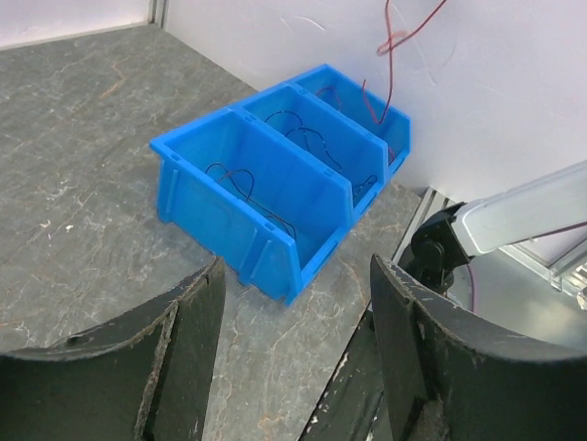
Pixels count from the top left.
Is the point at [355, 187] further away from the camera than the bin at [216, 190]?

yes

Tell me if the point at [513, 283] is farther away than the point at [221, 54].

no

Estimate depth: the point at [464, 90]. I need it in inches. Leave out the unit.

27

